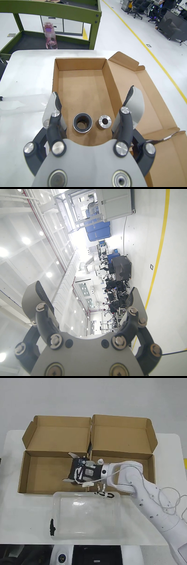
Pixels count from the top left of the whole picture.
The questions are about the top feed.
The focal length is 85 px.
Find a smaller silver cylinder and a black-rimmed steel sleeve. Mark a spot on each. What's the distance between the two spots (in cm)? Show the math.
Smaller silver cylinder: pixel (104, 121), depth ≈ 25.9 cm
Black-rimmed steel sleeve: pixel (82, 122), depth ≈ 27.5 cm
Offset in the image plane ≈ 6.9 cm
Depth offset = 27.5 - 25.9 = 1.6 cm
Total distance = √(offset in the image plane² + depth offset²) = √(6.9² + 1.6²) = 7.1 cm
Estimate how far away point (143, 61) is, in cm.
155.6
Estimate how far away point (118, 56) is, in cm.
37.0
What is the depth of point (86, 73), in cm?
39.6
